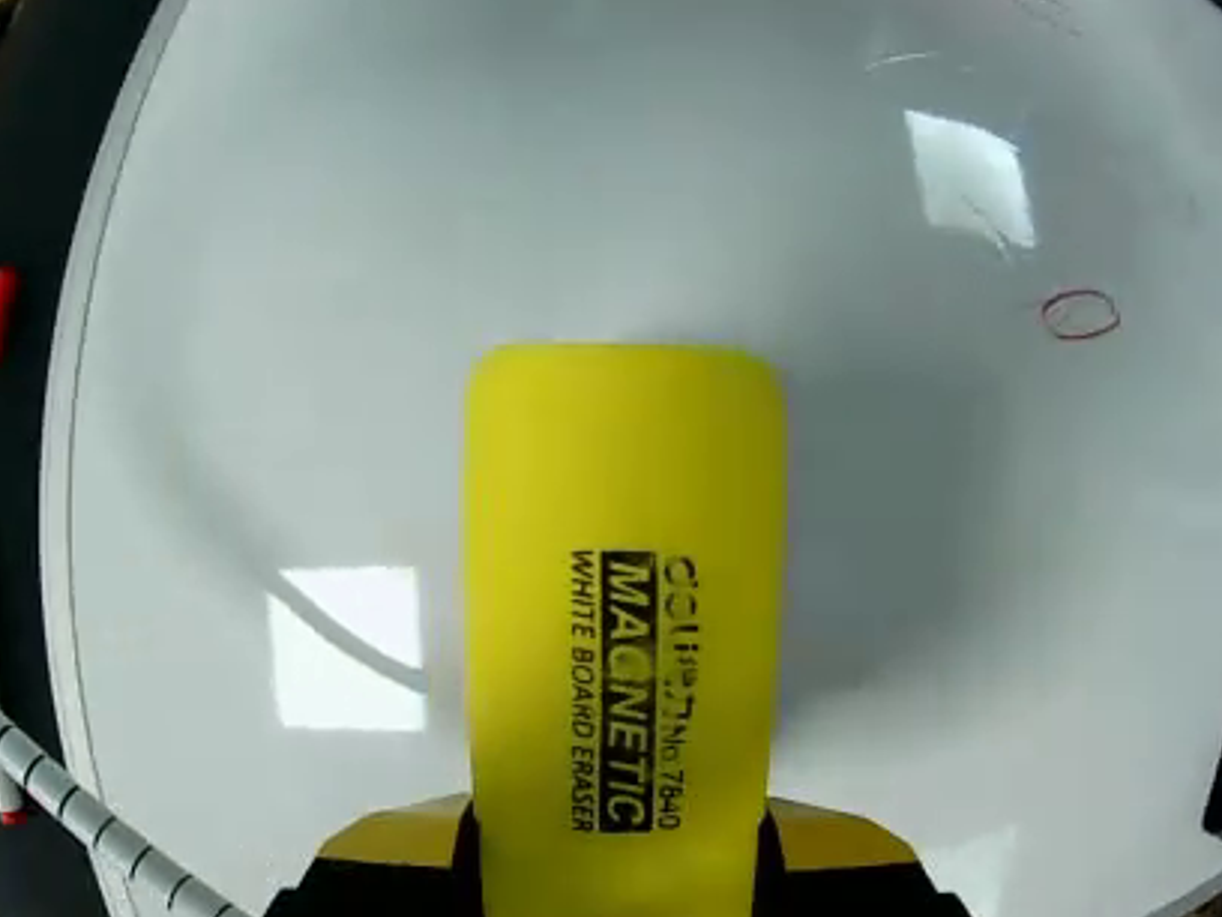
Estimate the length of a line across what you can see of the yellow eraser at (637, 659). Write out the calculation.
True size ≈ 4.3 cm
Opposite edges: (468, 659), (774, 659)
Size in the image = 774 - 468 = 306 px
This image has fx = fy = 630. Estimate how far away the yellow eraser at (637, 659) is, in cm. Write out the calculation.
Depth = focal length * true size / size in the image = 630 * 4.3 / 306 = 8.9 cm
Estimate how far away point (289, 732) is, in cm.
15.7
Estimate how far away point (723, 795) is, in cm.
8.6
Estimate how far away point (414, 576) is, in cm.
15.8
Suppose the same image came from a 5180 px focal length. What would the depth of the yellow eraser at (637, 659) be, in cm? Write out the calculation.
Depth = focal length * true size / size in the image = 5180 * 4.3 / 306 = 72.8 cm
